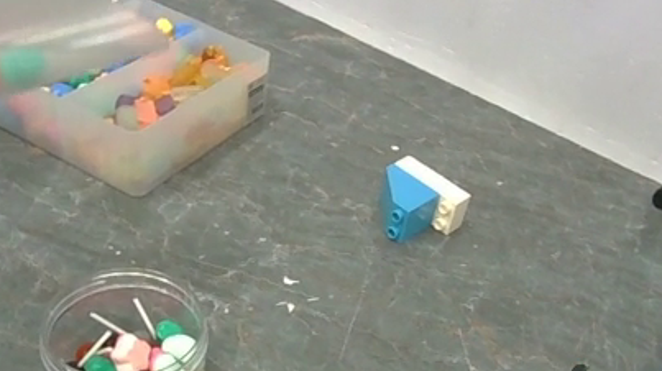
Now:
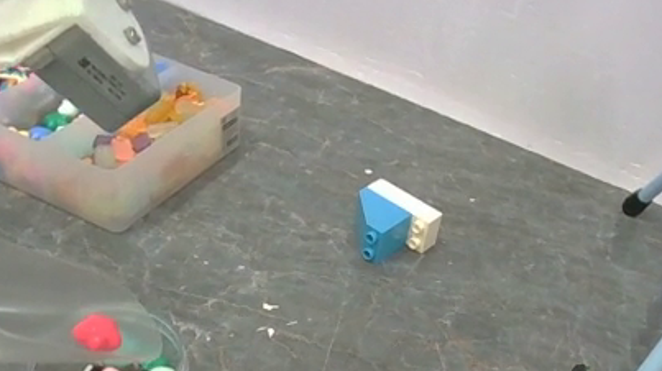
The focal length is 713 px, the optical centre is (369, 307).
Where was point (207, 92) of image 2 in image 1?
[234, 57]
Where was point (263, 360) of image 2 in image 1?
[282, 336]
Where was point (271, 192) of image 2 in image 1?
[295, 164]
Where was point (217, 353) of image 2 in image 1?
[235, 326]
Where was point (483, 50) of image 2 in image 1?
[519, 29]
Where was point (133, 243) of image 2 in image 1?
[153, 209]
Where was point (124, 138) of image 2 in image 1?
[147, 100]
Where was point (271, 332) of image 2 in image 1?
[291, 307]
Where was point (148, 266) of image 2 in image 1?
[167, 233]
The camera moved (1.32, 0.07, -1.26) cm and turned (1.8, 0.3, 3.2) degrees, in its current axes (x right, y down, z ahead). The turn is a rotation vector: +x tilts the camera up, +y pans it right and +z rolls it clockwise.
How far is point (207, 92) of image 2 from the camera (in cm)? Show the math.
In image 1: (234, 57)
Lens distortion: small
Corrected for the turn = (234, 57) rotated by (-1.8, -0.3, -3.2) degrees = (219, 90)
Parallax in x = 219 - 207 = 12 px
Pixels from centre = 219 - 369 = -150 px
Depth = (focal length × move right - pixels from centre × move ahead) / parallax = (713 × 1.32 - (-150) × (-1.26)) / 12 = (941.16 - 189) / 12 = 752.16 / 12 = 62.7 cm
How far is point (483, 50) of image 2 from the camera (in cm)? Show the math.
In image 1: (519, 29)
Lens distortion: small
Corrected for the turn = (519, 29) rotated by (-1.8, -0.3, -3.2) degrees = (498, 47)
Parallax in x = 498 - 483 = 15 px
Pixels from centre = 498 - 369 = 129 px
Depth = (focal length × move right - pixels from centre × move ahead) / parallax = (713 × 1.32 - 129 × (-1.26)) / 15 = (941.16 - (-162.54)) / 15 = 1103.7 / 15 = 73.6 cm
